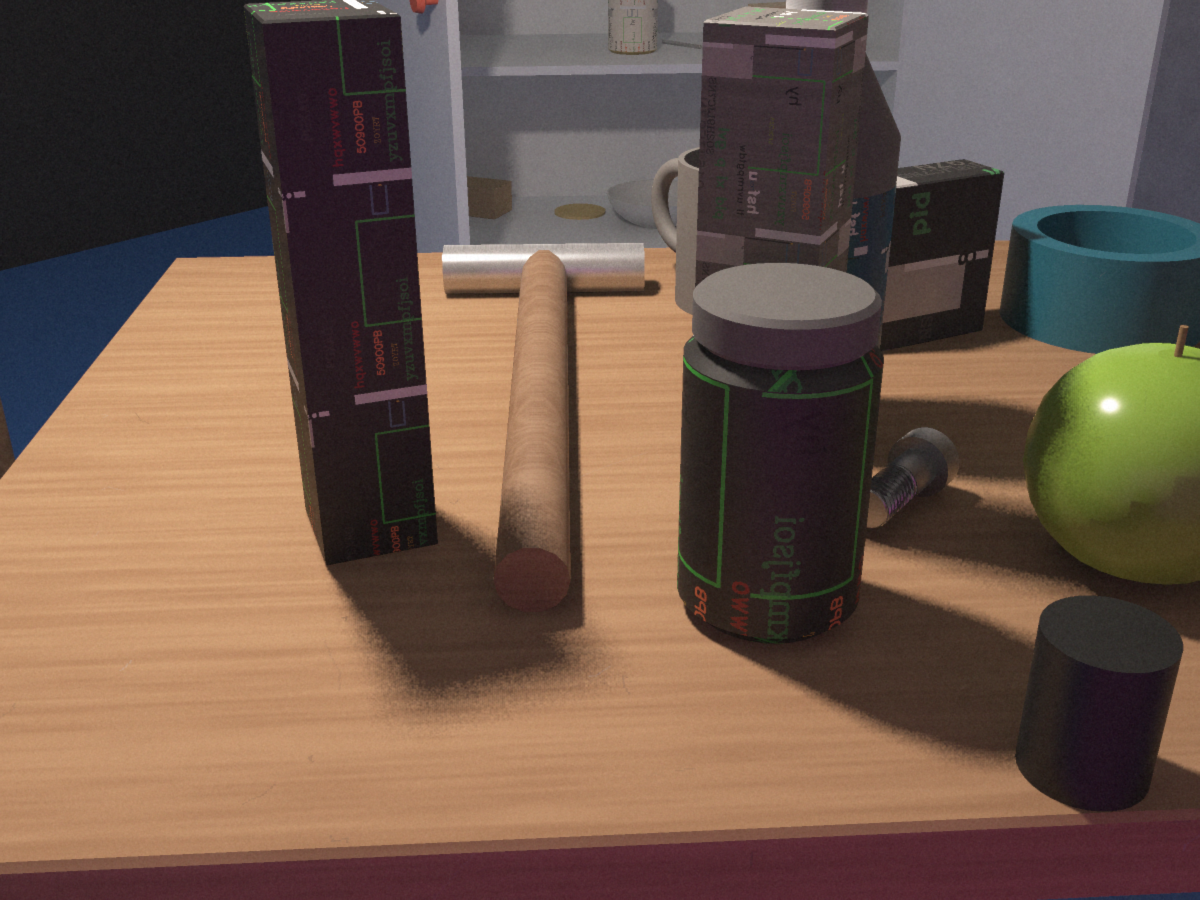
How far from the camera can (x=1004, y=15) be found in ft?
5.409

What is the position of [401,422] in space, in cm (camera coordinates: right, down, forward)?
(-6.8, -0.9, 42.7)

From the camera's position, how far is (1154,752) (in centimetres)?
32.6

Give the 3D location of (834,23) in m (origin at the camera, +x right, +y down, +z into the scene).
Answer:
(0.074, -0.135, 0.396)

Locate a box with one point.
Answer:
[347, 268]

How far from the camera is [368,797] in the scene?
1.099ft

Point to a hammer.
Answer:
[539,397]

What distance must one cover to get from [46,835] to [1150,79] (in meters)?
1.539

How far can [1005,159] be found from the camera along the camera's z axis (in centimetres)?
170.6

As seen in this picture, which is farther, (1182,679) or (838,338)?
(1182,679)

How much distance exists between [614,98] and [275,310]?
1535 millimetres

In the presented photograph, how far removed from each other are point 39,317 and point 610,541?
2300 millimetres

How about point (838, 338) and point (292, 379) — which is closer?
point (838, 338)

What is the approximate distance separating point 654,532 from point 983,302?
0.268 metres

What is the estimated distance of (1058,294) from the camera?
61.5cm

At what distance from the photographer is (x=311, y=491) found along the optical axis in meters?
0.444

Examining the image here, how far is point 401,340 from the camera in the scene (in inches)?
16.34

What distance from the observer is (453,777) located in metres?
0.342

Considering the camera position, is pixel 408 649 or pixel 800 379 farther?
pixel 408 649
